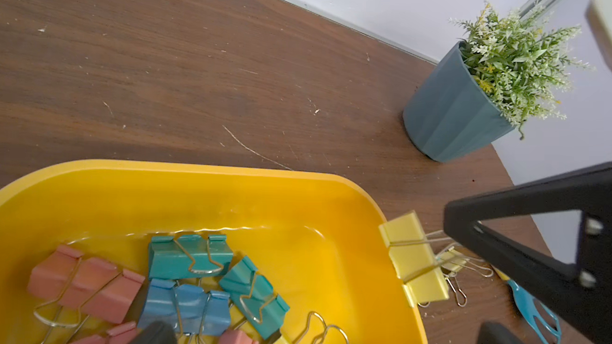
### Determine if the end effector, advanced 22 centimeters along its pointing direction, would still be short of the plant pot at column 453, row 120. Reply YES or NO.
YES

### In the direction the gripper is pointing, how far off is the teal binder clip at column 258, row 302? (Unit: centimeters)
About 9.0 centimeters.

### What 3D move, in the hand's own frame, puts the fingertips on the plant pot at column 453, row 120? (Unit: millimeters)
Using the gripper's own axes, the move from the fingertips to the plant pot at column 453, row 120 is 171 millimeters to the right, 63 millimeters down and 319 millimeters forward.

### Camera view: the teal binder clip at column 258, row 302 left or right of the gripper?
Easy: left.

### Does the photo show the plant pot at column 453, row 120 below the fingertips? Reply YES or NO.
NO.

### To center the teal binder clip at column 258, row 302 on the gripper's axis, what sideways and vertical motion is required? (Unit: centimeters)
The in-plane displacement from the gripper axis to the teal binder clip at column 258, row 302 amounts to 4.5 centimeters to the left and 10.1 centimeters down.

